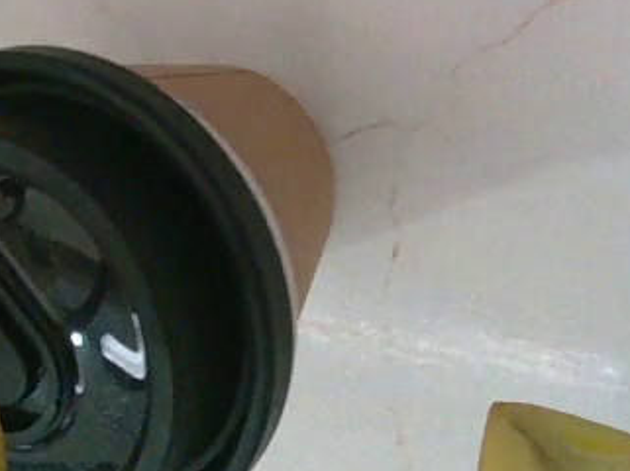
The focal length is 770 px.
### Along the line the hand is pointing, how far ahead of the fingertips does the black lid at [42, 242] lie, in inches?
1.1 inches.

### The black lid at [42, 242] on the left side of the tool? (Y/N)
Y.

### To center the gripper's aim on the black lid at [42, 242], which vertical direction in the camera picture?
Up.

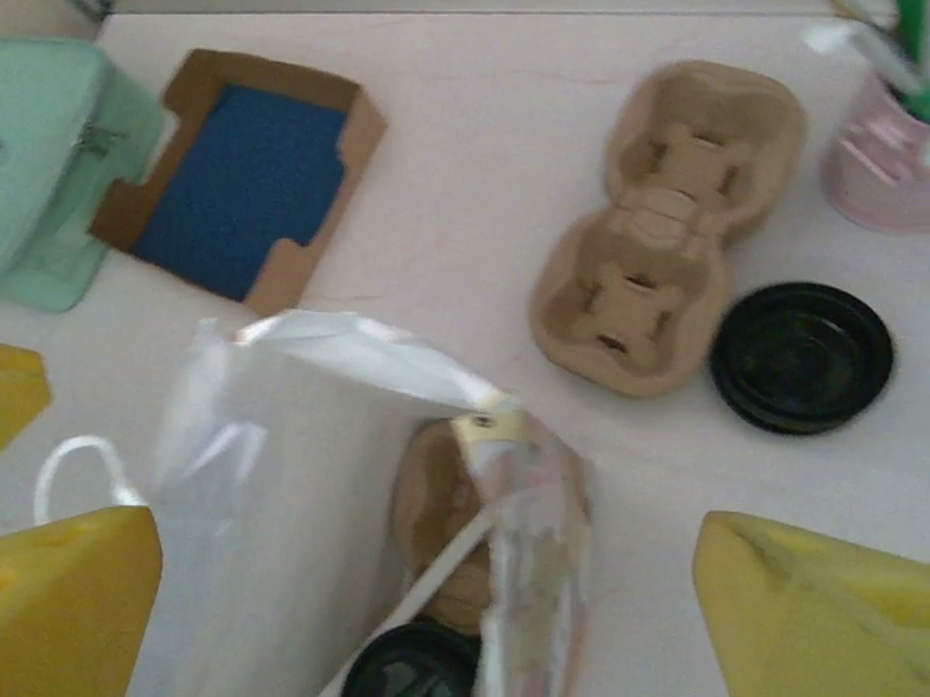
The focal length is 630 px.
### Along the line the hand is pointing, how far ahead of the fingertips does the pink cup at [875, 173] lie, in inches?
11.3 inches.

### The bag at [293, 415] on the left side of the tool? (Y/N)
Y.

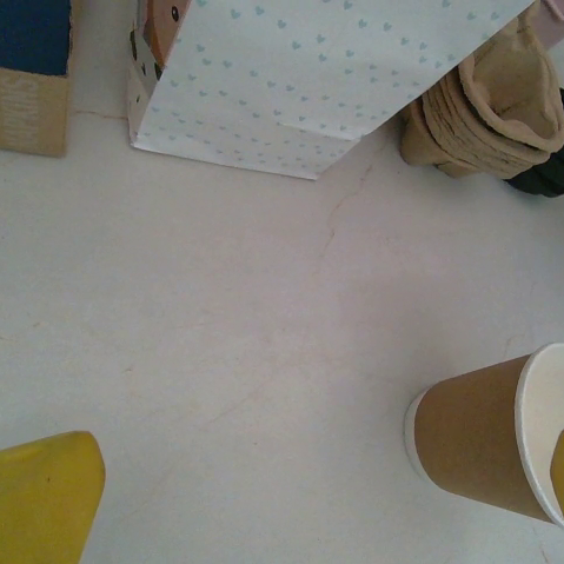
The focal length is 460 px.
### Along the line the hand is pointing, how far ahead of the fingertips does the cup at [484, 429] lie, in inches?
3.8 inches.

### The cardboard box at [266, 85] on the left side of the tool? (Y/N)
Y.

